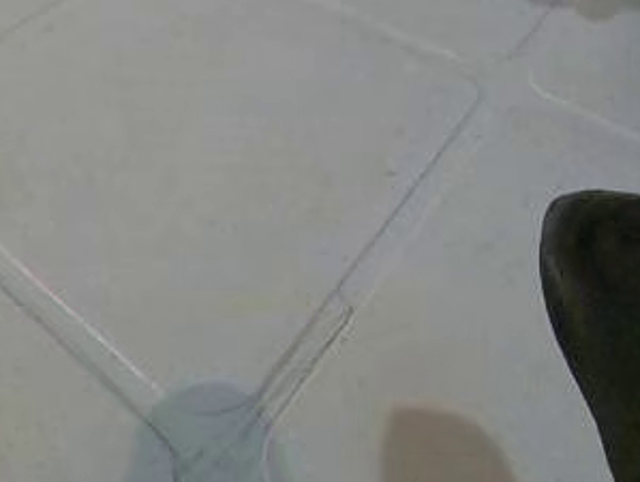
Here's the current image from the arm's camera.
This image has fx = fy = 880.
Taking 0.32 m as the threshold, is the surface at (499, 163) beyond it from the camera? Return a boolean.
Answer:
false
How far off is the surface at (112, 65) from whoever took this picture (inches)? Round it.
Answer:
8
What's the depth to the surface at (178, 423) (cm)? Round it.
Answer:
14
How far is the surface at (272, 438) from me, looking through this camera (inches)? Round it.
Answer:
5
